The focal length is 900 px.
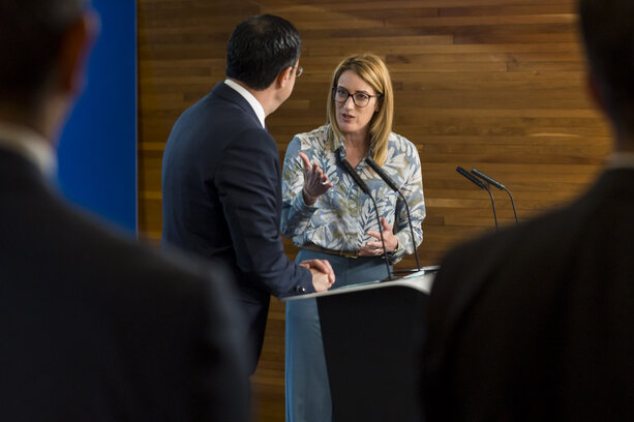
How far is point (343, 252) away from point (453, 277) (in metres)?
2.58

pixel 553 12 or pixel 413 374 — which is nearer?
pixel 413 374

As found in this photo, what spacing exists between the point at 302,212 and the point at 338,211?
0.18 m

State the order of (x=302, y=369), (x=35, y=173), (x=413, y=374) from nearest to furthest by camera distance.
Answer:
(x=35, y=173)
(x=413, y=374)
(x=302, y=369)

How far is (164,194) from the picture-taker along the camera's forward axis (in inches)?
114

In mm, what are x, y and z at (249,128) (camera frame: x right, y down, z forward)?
(-208, -255, 2785)

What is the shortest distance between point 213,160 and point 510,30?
2.32 meters

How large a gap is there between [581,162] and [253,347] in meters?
2.22

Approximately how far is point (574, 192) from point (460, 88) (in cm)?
77

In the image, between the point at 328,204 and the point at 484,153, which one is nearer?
the point at 328,204

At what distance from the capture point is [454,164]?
4658 mm

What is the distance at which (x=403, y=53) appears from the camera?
15.6ft

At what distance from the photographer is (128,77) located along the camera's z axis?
5.16 metres

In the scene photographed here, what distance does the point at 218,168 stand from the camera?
274 cm

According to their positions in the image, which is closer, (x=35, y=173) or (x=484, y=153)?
(x=35, y=173)

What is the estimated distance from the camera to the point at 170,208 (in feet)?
9.39

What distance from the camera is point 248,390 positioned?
2.61 ft

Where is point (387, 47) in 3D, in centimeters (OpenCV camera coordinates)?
(37, -87, 477)

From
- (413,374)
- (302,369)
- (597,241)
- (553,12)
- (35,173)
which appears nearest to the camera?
(35,173)

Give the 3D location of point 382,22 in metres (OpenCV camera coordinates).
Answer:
(0.34, -1.00, 4.77)

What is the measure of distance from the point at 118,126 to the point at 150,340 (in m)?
4.46

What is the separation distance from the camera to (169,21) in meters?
5.17

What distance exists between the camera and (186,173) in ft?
9.13
